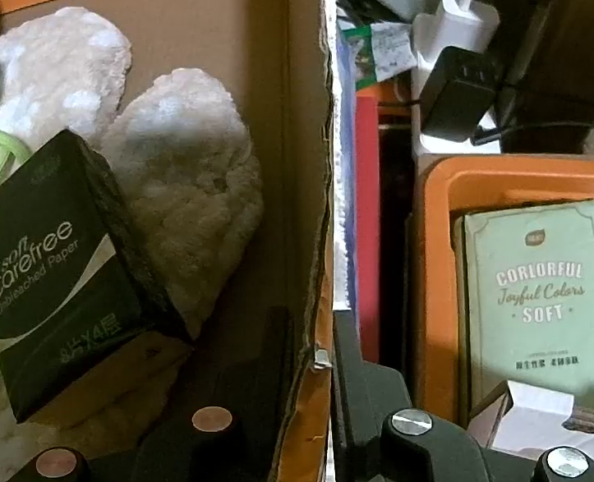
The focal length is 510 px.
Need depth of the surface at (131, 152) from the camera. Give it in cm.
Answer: about 16.3 cm
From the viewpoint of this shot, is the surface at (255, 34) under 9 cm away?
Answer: no
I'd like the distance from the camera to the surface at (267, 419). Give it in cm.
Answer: about 8.5 cm
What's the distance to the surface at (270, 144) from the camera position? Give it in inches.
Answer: about 7.9 in
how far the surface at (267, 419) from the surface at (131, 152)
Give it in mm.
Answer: about 111 mm
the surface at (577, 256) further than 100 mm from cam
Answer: yes
